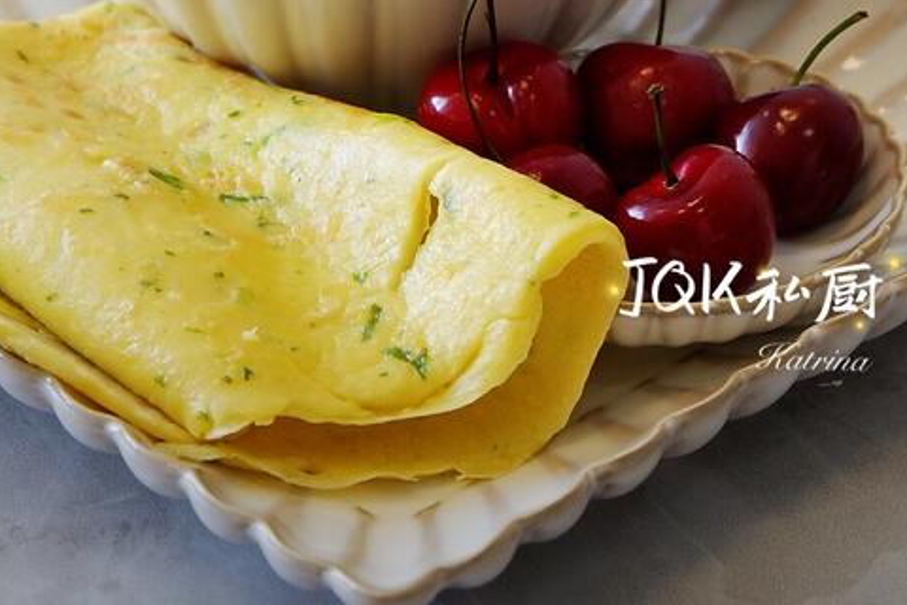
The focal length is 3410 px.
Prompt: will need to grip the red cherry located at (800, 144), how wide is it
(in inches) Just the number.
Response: 1

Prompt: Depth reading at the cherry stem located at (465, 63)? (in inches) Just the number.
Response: 20

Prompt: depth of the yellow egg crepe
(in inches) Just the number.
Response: 18

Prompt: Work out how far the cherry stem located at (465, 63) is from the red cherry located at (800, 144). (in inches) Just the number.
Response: 2

